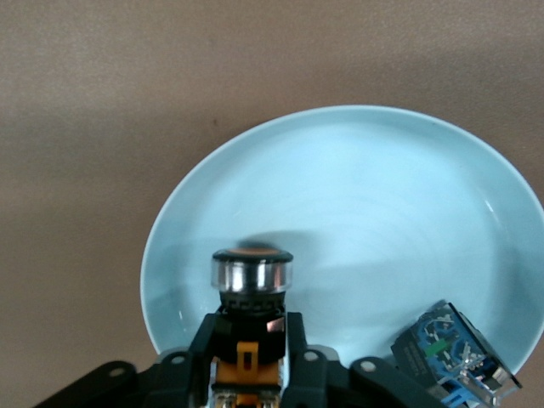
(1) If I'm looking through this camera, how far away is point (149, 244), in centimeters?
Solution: Around 13.7 centimeters
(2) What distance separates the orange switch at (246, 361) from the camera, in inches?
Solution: Around 5.0 inches
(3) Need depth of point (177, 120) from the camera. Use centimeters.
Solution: Around 13.8 centimeters
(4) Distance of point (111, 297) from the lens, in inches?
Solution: Around 6.8 inches
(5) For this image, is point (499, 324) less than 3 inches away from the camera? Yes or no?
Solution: No
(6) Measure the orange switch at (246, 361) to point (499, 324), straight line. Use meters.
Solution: Around 0.124 meters
